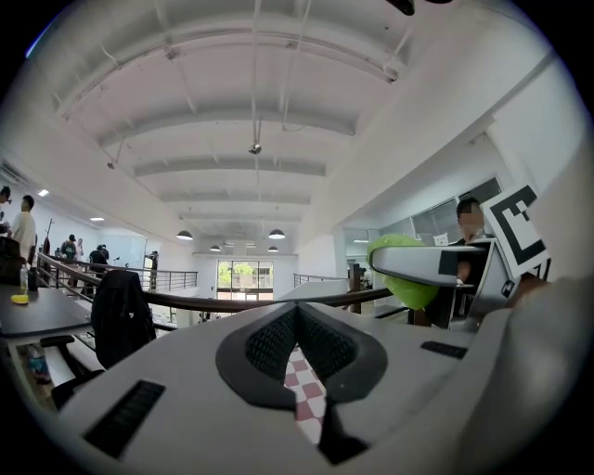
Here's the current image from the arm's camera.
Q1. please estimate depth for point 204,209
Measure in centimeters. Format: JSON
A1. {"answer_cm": 463.9}

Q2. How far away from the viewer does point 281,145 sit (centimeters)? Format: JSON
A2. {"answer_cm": 256.5}

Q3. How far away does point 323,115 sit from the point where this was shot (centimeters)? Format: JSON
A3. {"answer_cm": 183.1}

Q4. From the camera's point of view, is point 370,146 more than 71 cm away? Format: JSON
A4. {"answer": true}

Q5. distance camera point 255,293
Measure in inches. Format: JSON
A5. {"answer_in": 257.2}

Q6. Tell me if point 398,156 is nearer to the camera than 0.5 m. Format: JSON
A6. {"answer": false}

